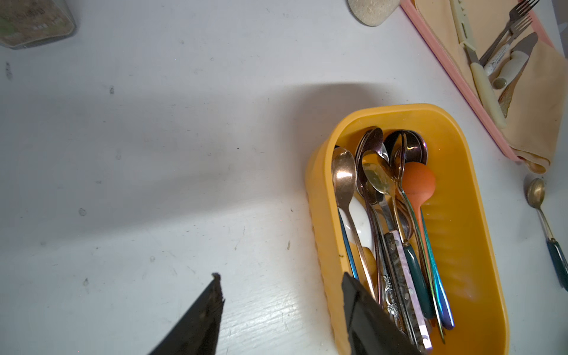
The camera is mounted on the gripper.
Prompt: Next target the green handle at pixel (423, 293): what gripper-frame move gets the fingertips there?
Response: Right by 148 mm, then down by 112 mm, then forward by 71 mm.

